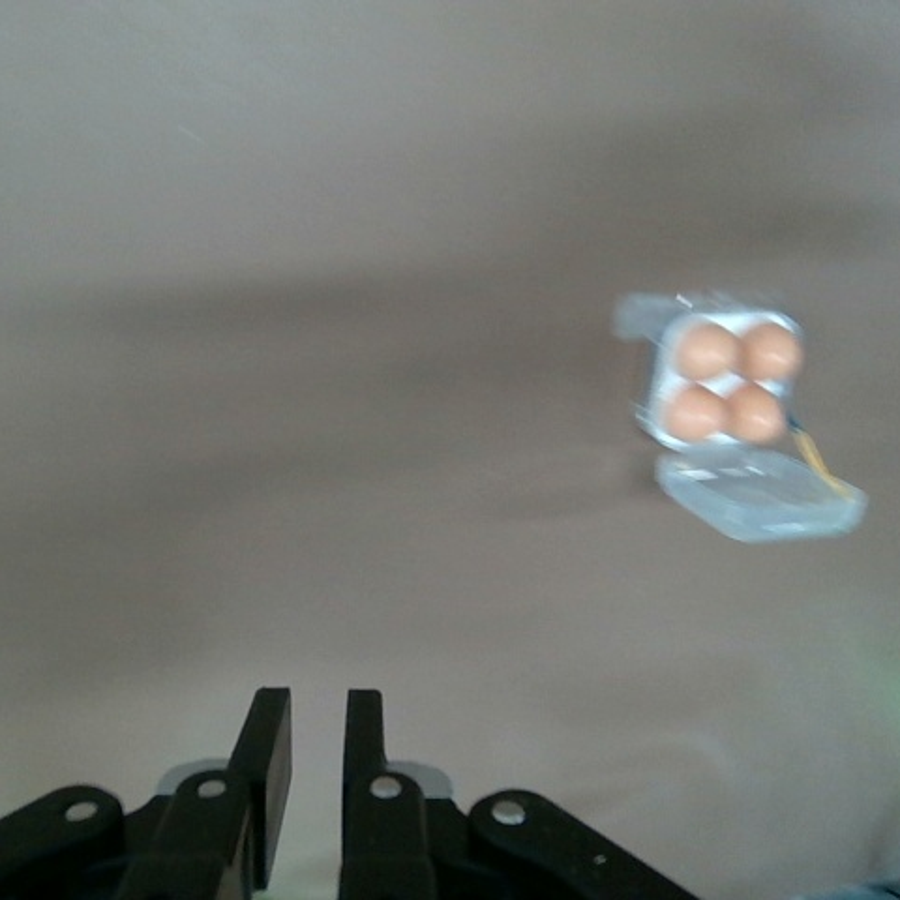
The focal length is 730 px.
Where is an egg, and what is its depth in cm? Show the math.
Position in the image: (756, 411)
Endpoints: (756, 385), (756, 443)
Span in pixels = 443 - 385 = 58 px
True span ≈ 4.3 cm
Distance from the camera = focal length · true span / span in pixels = 730 · 4.3 / 58 = 54.1 cm
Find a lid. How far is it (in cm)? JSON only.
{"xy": [756, 495], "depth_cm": 50.6}
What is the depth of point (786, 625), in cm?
69.4
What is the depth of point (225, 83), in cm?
41.3
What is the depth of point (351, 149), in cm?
44.1
